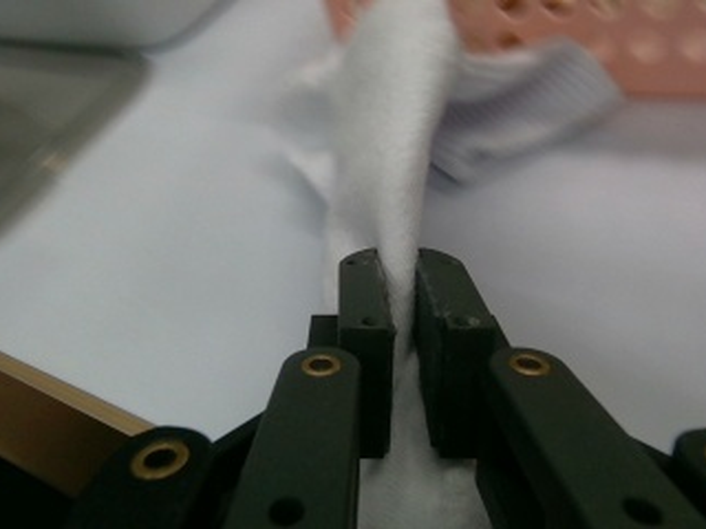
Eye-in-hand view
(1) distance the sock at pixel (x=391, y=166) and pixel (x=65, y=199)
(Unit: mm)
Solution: 174 mm
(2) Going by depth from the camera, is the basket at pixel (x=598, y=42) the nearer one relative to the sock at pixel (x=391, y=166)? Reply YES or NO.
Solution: NO
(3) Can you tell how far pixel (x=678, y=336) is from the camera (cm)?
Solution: 12.2 cm
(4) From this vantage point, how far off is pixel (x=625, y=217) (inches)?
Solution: 5.8 in
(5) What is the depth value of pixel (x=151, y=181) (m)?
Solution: 0.214 m
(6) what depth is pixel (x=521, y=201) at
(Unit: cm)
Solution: 16.0 cm
